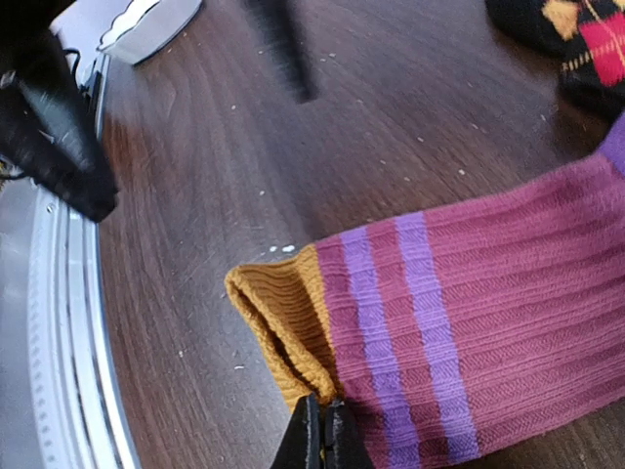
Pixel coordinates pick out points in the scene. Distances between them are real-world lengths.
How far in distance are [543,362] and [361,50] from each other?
163 millimetres

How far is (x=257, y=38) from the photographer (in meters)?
0.205

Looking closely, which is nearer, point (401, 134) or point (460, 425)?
point (460, 425)

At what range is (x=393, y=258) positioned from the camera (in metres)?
0.109

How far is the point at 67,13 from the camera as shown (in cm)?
34.3

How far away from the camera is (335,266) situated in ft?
0.374

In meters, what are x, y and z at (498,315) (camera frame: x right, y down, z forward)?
(0.055, 0.025, 0.089)

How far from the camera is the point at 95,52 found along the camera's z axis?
1.392ft

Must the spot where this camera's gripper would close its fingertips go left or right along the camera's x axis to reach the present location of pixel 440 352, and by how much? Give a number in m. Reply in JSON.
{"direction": "right", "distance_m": 0.036}

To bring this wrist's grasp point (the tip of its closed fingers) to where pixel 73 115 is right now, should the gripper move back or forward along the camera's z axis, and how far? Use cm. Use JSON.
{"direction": "back", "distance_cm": 1.7}

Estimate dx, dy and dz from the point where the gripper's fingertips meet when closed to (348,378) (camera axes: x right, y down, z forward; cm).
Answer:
(0.8, -0.8, 0.5)

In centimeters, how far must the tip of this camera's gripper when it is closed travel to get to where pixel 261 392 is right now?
3.2

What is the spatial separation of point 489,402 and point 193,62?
0.288 metres

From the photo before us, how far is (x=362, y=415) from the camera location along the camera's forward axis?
9.1 centimetres

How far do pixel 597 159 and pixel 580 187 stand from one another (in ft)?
0.047

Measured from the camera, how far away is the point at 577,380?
7.1 centimetres

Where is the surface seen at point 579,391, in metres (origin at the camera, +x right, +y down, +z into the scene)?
(0.079, 0.048, 0.070)

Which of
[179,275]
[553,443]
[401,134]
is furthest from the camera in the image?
[179,275]

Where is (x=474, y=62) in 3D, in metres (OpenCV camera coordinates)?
(0.072, -0.078, 0.127)

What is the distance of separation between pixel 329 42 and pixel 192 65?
0.127m

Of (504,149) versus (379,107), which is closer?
(504,149)

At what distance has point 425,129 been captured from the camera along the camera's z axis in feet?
0.409

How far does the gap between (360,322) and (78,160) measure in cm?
9.8

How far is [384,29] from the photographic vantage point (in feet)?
0.515

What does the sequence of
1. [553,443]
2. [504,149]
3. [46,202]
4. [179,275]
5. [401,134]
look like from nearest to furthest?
[553,443] → [504,149] → [401,134] → [179,275] → [46,202]

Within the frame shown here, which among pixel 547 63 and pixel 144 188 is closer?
pixel 547 63

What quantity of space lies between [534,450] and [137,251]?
0.678 feet
